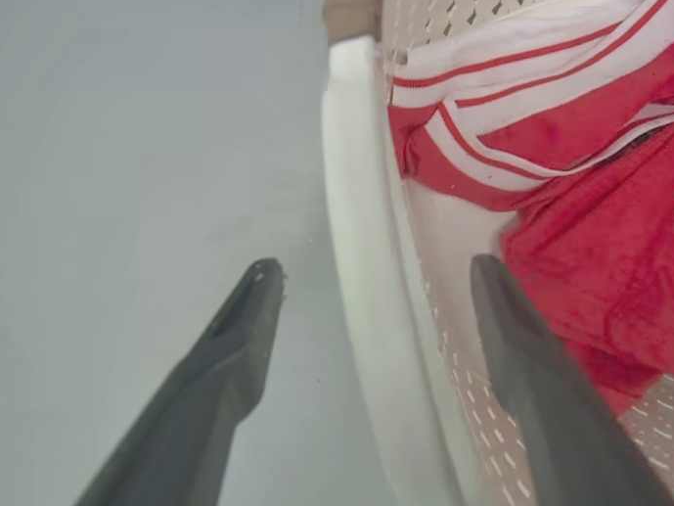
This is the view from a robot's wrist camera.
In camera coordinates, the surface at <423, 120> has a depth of 22.1cm.
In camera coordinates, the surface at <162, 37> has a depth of 26.5cm.
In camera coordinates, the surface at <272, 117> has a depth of 26.3cm.
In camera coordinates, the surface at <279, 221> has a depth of 26.8cm.
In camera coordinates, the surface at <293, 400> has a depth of 27.3cm.
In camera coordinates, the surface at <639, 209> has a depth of 20.9cm.
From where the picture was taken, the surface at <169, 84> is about 26.7cm away.
